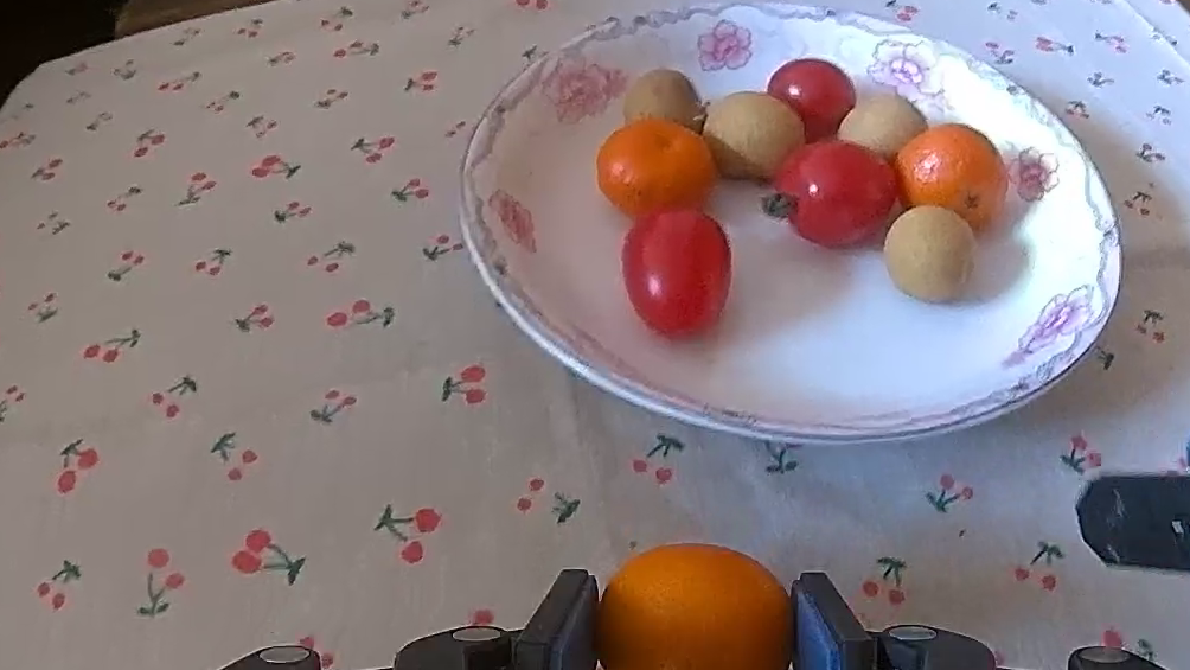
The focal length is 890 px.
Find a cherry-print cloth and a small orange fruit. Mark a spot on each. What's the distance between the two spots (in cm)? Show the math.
Cherry-print cloth: pixel (192, 388), depth ≈ 21.5 cm
Small orange fruit: pixel (653, 164), depth ≈ 23.9 cm
Difference across the image ≈ 14.0 cm
Depth difference = 23.9 - 21.5 = 2.4 cm
Straight-line distance = √(difference across the image² + depth difference²) = √(14.0² + 2.4²) = 14.2 cm
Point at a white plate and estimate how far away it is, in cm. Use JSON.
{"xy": [818, 351], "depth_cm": 23.0}
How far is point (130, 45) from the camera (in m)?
0.327
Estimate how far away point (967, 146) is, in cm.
23.8
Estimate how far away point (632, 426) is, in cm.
22.0
